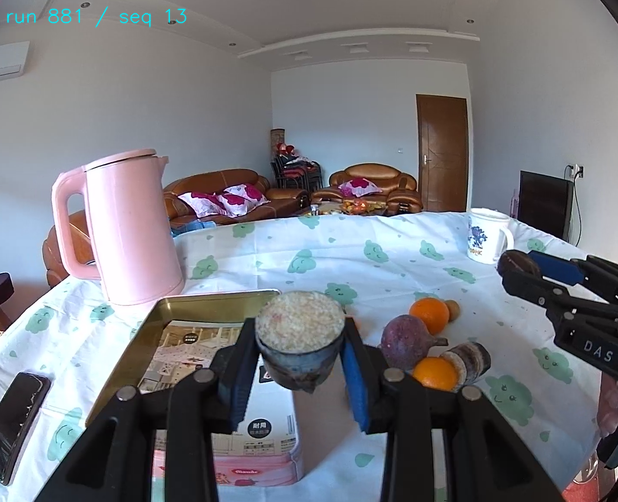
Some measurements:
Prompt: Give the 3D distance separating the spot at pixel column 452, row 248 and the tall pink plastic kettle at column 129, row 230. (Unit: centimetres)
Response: 59.2 centimetres.

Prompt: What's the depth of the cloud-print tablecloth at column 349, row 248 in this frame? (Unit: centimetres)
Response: 50.3 centimetres.

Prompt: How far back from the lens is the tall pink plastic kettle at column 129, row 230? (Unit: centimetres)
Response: 30.1 centimetres.

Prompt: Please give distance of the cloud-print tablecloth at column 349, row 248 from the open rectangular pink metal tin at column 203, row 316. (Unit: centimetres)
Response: 30.7 centimetres.

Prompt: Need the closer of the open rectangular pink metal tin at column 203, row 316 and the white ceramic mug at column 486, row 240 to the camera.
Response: The open rectangular pink metal tin.

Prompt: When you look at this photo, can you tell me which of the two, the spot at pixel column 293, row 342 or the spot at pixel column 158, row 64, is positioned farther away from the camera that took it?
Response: The spot at pixel column 158, row 64.

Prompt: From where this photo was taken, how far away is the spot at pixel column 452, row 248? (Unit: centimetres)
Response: 51.0 centimetres.

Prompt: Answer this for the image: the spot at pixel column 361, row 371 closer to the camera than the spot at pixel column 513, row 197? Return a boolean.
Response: True

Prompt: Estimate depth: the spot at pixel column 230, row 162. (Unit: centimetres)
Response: 355.6 centimetres.

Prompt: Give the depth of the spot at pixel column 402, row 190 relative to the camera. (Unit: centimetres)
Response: 355.1 centimetres.

